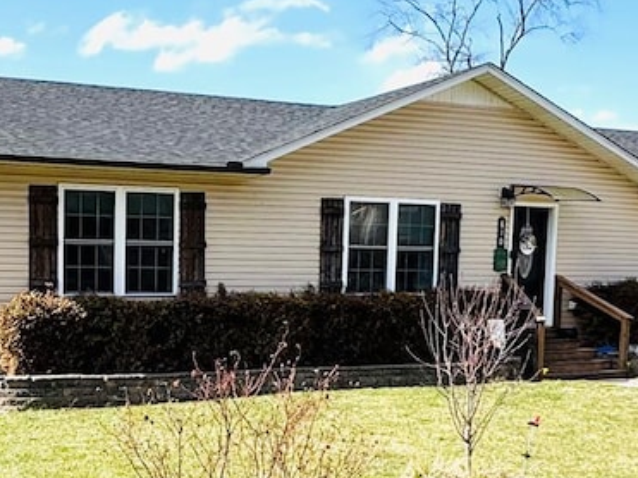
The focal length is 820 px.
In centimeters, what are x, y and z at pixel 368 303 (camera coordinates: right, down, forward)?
(71, 92, 1161)

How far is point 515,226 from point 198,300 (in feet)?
18.9

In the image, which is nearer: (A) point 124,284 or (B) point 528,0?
(A) point 124,284

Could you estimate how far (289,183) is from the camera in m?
12.1

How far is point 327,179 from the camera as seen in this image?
12.3m

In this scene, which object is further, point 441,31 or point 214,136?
point 441,31

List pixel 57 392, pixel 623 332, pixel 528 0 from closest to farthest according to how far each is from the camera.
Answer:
pixel 57 392 → pixel 623 332 → pixel 528 0

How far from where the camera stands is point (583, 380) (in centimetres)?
1195

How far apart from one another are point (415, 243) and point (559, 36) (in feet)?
68.5

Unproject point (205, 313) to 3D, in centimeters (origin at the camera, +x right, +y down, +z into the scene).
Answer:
(-148, 98, 1065)

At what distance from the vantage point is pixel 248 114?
14.3 m

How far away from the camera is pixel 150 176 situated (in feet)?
36.5

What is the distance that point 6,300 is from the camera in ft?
34.3

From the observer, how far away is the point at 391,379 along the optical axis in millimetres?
11433

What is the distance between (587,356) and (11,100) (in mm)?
9623

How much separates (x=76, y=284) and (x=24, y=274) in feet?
2.12

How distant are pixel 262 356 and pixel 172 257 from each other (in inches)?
73.0

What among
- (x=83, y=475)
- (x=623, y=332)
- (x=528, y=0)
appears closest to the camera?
(x=83, y=475)

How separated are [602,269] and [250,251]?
6388mm

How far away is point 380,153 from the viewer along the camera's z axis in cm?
1258

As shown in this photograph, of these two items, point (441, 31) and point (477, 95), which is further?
point (441, 31)

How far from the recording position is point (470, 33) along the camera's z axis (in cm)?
3073

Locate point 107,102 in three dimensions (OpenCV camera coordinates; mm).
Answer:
(-3401, -2185, 13471)
